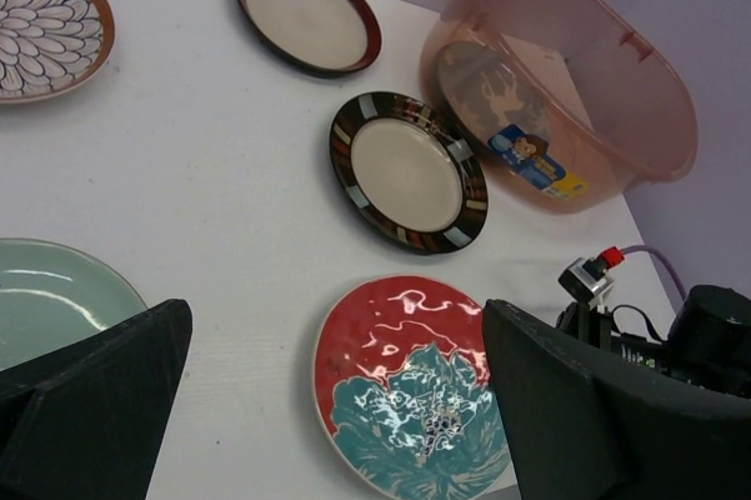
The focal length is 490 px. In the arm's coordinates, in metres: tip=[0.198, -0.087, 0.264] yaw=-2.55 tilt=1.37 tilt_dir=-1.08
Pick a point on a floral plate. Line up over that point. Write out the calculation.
Floral plate: pixel (407, 410)
Going straight down, the gripper lands at: (184, 422)
Offset right in the image ≈ 0.195 m
Offset up in the image ≈ 0.020 m
Image right, in the arm's axes = (cos(yaw), sin(yaw)) = (cos(-2.55), sin(-2.55)) = (-0.830, -0.558)
Image up, in the arm's axes = (-sin(yaw), cos(yaw)) = (0.558, -0.830)
Move = offset right · image right + offset up · image up = 0.195 · (-0.830, -0.558) + 0.020 · (0.558, -0.830) = (-0.151, -0.125) m
New position = tip + move = (0.198, -0.087) + (-0.151, -0.125) = (0.047, -0.212) m
Length of the move = √((-0.151)² + (-0.125)²) = 0.196 m
Already lined up (within 0.02 m)? 0.196 ≥ 0.02, so no
